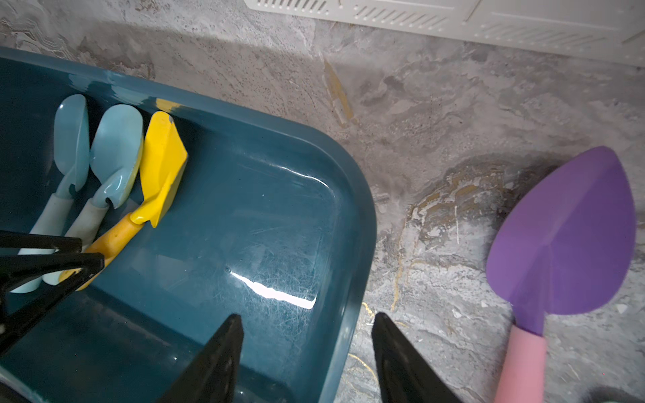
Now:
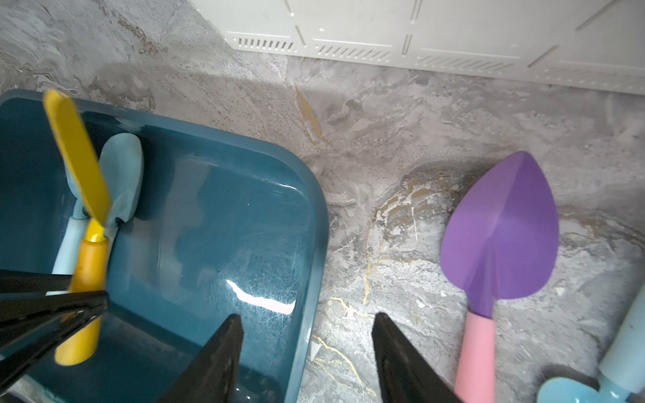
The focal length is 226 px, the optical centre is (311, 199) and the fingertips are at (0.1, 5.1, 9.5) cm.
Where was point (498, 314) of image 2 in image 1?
[547, 329]
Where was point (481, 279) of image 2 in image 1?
[534, 292]
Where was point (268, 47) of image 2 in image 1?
[294, 8]
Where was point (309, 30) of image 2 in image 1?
out of view
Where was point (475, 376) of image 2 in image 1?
[518, 395]
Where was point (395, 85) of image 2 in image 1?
[446, 61]
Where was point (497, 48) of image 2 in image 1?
[595, 15]
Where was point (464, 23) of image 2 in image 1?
out of view
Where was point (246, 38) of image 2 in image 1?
out of view
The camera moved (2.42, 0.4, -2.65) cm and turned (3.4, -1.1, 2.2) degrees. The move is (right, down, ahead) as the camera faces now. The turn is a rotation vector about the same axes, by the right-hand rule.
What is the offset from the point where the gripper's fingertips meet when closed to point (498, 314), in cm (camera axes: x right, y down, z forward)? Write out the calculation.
Same point in image 1: (547, 329)
Lens distortion: small
Corrected for the turn = (547, 329) rotated by (-3.4, 1.1, -2.2) degrees = (571, 341)
Shift in x = 571 - 498 = 73 px
Pixels from centre = 571 - 311 = 260 px
Depth = (focal length · move right - pixels from centre · move ahead) / shift = (226 · 2.42 - 260 · (-2.65)) / 73 = (546.92 - (-689)) / 73 = 1235.92 / 73 = 16.9 cm
Right of the camera ≈ 14.1 cm
Down from the camera ≈ 8.1 cm
Offset = (right, down, depth) - fingertips = (14.1, 8.1, 16.9) - (0.1, 5.1, 9.5) = (14.0, 3.0, 7.4) cm
Between the fingers? no
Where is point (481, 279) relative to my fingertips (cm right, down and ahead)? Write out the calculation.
Same point in image 1: (534, 292)
Lens distortion: small
Corrected for the turn = (534, 292) rotated by (-3.4, 1.1, -2.2) degrees = (553, 301)
Shift in x = 553 - 481 = 72 px
Pixels from centre = 553 - 311 = 242 px
Depth = (focal length · move right - pixels from centre · move ahead) / shift = (226 · 2.42 - 242 · (-2.65)) / 72 = (546.92 - (-641.3)) / 72 = 1188.22 / 72 = 16.5 cm
Right of the camera ≈ 12.6 cm
Down from the camera ≈ 5.5 cm
Offset = (right, down, depth) - fingertips = (12.6, 5.5, 16.5) - (0.1, 5.1, 9.5) = (12.5, 0.4, 7.0) cm
Between the fingers? no
